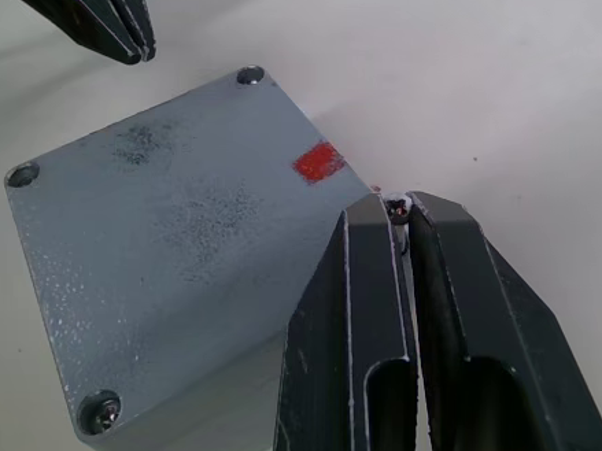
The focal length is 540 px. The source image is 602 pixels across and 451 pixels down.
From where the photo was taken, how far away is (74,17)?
0.450 feet

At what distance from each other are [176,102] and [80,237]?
4.4cm

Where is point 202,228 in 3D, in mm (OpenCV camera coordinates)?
(-21, 0, 117)

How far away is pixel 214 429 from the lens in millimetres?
112

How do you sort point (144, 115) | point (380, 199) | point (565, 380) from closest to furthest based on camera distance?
point (565, 380), point (380, 199), point (144, 115)

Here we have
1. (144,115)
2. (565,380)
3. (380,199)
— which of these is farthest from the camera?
(144,115)

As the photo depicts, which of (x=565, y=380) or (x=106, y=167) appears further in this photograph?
(x=106, y=167)

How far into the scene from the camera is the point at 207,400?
0.103m

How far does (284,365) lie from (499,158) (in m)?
0.146

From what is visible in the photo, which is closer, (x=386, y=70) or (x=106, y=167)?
(x=106, y=167)

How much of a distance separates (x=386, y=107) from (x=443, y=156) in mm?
33

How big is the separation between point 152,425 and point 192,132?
0.227 ft

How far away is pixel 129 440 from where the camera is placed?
0.099 m

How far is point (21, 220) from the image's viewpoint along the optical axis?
0.125 m

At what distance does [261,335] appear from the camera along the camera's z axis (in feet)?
0.327

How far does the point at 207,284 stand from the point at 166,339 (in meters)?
0.013

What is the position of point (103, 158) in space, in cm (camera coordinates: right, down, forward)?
(-4.8, -1.6, 13.3)

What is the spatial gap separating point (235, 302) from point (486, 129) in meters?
0.130

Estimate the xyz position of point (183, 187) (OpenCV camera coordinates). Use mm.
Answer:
(-27, -9, 124)

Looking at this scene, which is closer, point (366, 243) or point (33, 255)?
point (366, 243)

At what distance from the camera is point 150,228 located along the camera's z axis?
0.388ft

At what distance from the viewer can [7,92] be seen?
0.245 m

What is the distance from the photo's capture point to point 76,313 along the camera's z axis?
0.356 ft
